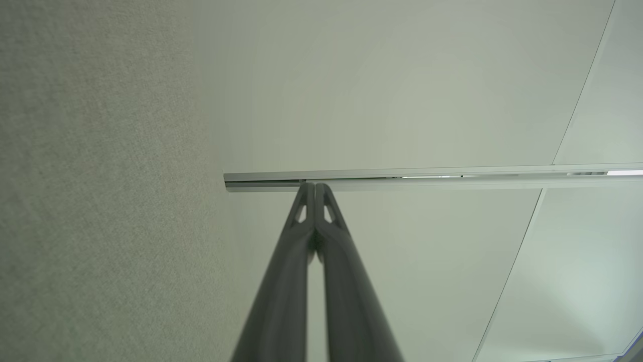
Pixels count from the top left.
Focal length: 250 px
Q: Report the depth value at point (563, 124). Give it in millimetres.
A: ~657mm
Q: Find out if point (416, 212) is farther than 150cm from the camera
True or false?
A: false
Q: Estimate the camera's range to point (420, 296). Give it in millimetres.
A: ~927mm
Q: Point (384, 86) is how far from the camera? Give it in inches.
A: ~25.3in
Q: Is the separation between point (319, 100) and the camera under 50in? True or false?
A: true
